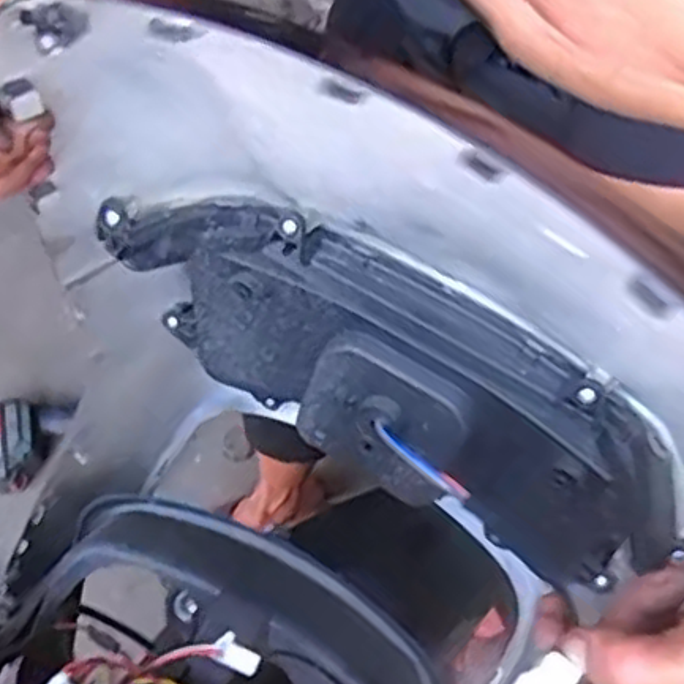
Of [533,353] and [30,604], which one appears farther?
[30,604]

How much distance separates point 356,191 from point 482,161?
0.199 m

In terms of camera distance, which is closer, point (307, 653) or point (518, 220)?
point (518, 220)

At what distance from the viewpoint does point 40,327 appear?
129.8 centimetres

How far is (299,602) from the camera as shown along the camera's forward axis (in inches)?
24.75

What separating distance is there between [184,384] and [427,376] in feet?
0.775

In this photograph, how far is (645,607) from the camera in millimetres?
388

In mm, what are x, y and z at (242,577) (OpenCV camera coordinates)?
(-68, 161, 624)

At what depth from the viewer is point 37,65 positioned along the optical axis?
0.376 metres

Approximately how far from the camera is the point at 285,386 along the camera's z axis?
660mm

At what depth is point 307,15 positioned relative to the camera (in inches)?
59.73

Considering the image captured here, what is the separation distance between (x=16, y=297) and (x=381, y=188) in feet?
3.234

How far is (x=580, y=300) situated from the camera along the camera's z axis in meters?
0.436

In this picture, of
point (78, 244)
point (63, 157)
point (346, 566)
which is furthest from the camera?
point (346, 566)

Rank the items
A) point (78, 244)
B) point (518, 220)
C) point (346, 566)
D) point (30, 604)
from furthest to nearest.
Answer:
point (346, 566) → point (30, 604) → point (78, 244) → point (518, 220)

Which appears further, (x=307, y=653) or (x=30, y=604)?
(x=30, y=604)

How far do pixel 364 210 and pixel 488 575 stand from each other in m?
0.439

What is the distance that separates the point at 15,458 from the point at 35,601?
497 millimetres

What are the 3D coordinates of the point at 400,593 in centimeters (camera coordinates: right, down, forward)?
(5.0, 21.5, 78.7)

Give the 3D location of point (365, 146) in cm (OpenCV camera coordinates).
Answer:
(1.0, -8.5, 41.8)

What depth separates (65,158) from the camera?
44.8 centimetres

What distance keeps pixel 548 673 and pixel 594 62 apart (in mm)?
229

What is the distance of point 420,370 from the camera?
56.3 centimetres
